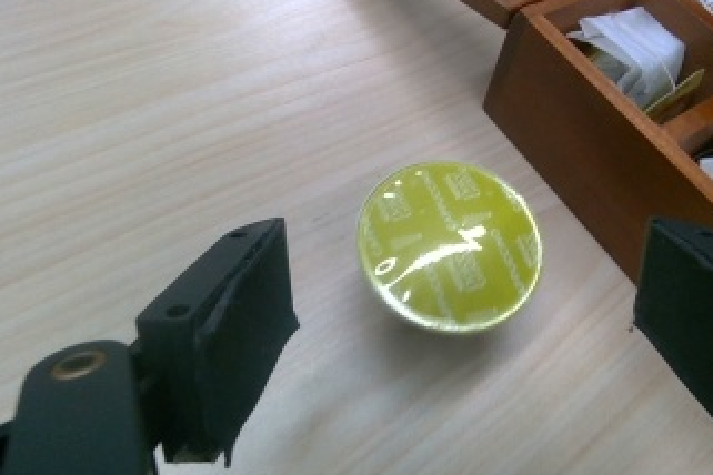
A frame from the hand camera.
Width of the green-lidded coffee capsule located at <447, 231> please. -> 5.1 centimetres.
which one closer to camera, the tea bag located at <638, 58> or the green-lidded coffee capsule located at <447, 231>? -> The green-lidded coffee capsule.
